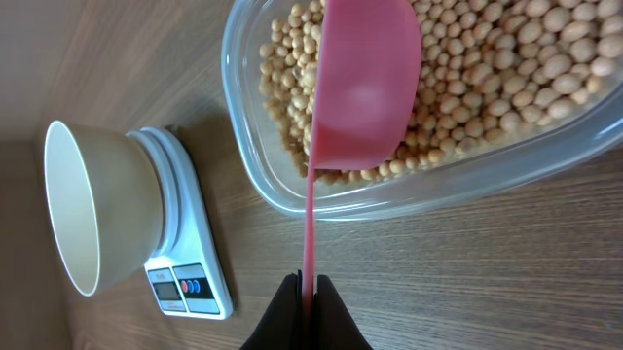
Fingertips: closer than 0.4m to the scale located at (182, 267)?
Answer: yes
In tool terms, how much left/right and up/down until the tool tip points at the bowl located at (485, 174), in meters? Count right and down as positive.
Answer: (0.055, -0.030)
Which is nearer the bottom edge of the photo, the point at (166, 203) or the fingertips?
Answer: the fingertips
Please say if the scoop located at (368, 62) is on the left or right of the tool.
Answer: right
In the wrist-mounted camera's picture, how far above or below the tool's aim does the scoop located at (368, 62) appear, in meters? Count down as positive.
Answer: -0.062
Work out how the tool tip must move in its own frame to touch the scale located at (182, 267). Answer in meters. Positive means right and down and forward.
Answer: (-0.136, 0.159, 0.192)
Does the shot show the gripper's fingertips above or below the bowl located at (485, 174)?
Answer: below
